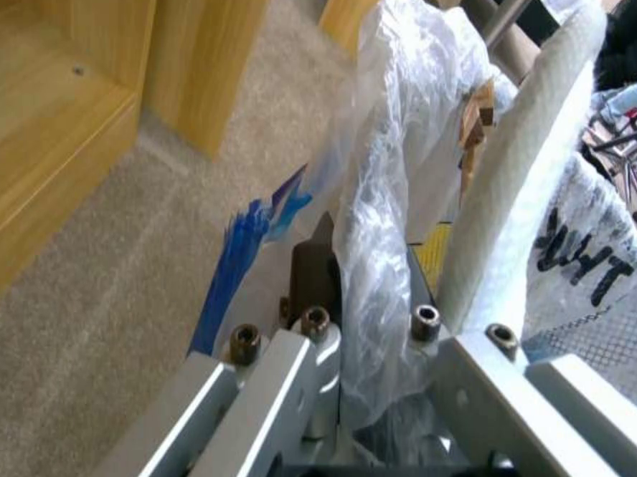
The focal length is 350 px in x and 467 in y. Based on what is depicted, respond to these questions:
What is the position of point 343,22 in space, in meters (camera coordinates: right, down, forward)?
(0.079, -0.531, 1.142)

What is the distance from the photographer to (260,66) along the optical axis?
923mm

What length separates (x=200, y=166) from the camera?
0.654 metres

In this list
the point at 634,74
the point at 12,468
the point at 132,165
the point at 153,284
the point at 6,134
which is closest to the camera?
the point at 12,468

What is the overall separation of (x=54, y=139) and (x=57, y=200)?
0.059 m

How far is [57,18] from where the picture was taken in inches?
19.03

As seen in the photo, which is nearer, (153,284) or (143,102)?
(153,284)

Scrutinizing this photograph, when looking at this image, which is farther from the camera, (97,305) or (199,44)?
(199,44)

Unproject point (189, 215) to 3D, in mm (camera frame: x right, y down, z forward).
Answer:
(-221, -30, 595)

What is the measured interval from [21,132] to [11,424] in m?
0.254

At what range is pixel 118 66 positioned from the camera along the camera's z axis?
507mm

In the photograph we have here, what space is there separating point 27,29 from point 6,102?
0.116m

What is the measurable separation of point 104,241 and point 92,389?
164 millimetres

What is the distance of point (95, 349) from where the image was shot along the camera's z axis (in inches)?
17.22

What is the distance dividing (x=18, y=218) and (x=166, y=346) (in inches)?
8.11

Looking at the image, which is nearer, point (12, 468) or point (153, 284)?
point (12, 468)

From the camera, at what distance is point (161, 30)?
544 mm

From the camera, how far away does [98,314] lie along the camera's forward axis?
45.5 cm

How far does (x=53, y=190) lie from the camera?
0.426 metres

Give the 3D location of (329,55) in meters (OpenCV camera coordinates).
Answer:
(0.036, -0.467, 1.187)

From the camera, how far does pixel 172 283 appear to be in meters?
0.528

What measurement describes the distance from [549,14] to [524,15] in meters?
0.132

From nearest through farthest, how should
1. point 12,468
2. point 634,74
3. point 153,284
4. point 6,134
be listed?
point 12,468
point 6,134
point 153,284
point 634,74
